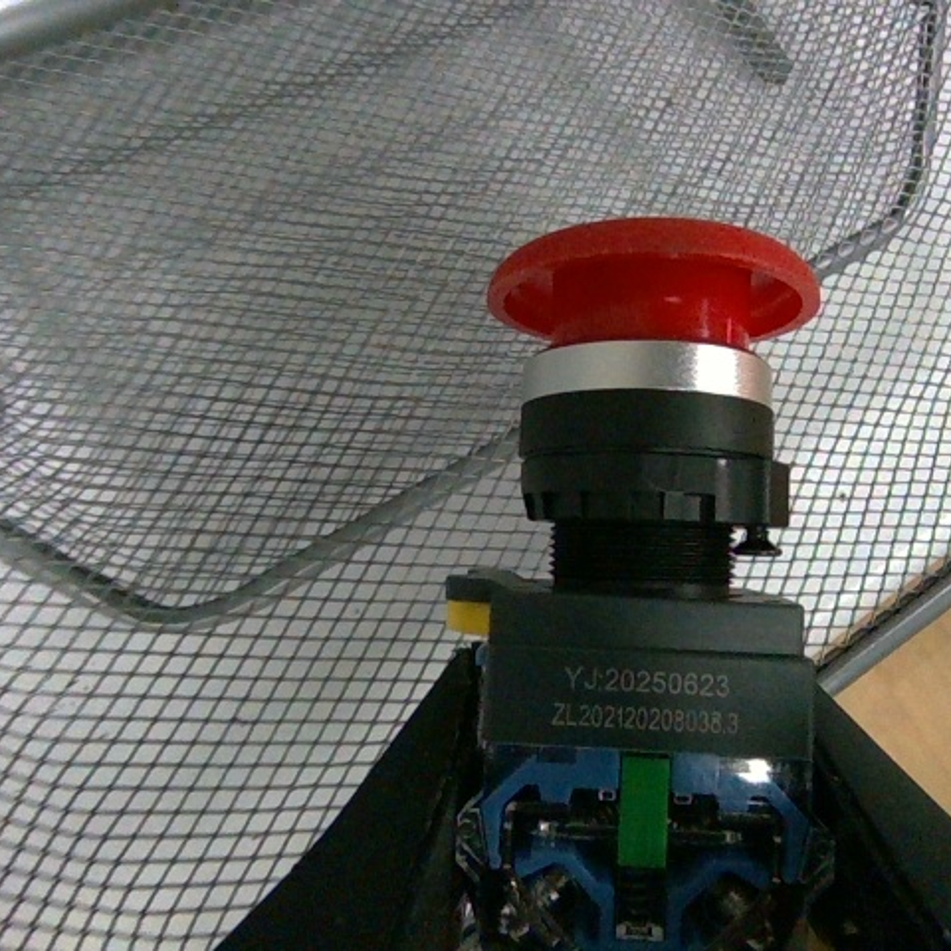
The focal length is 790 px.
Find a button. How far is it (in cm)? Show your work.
Location: (652, 298)
Edges: (492, 280), (817, 284)
Span in pixels = √((817 - 492)² + (284 - 280)²) = 325 px
True span ≈ 3.3 cm
Depth = focal length × true span / span in pixels = 790 × 3.3 / 325 = 8.0 cm
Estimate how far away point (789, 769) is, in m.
0.08
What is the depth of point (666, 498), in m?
0.08
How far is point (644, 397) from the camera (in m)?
0.08
